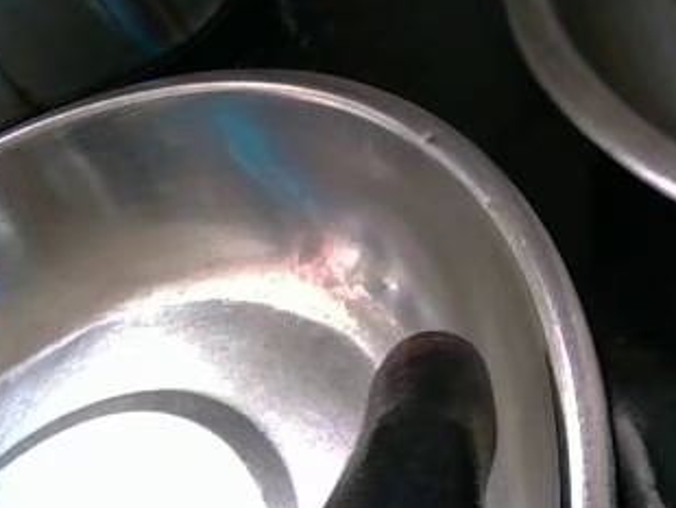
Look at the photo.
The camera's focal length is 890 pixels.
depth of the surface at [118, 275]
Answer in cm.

It's 18.5 cm away.

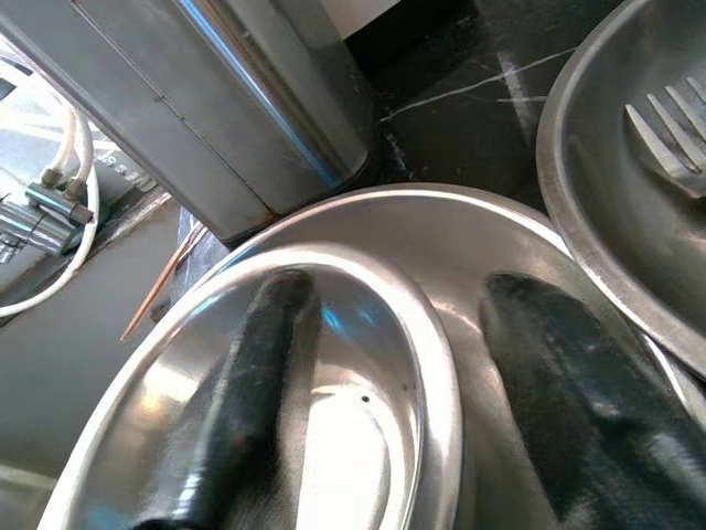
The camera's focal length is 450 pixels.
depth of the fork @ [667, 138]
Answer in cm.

It's 13.2 cm away.

